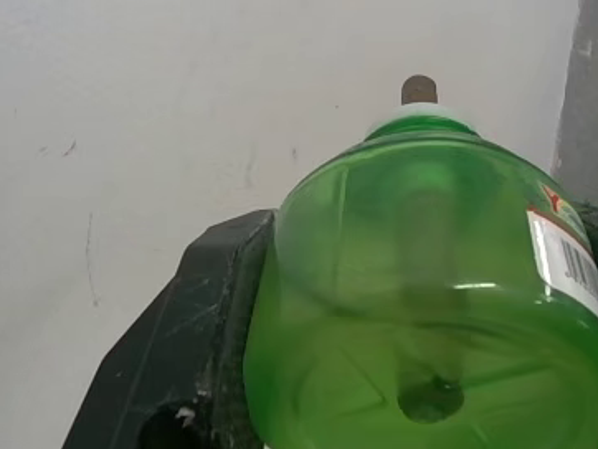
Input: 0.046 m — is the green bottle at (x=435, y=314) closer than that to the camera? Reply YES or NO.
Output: NO
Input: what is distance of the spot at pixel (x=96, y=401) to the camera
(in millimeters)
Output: approximately 67 mm
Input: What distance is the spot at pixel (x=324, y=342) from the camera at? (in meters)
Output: approximately 0.072 m
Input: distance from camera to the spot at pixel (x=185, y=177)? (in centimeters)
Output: approximately 23.6 cm
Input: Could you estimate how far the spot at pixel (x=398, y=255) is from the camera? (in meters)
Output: approximately 0.071 m
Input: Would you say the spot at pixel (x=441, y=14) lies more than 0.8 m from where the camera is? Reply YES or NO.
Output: NO
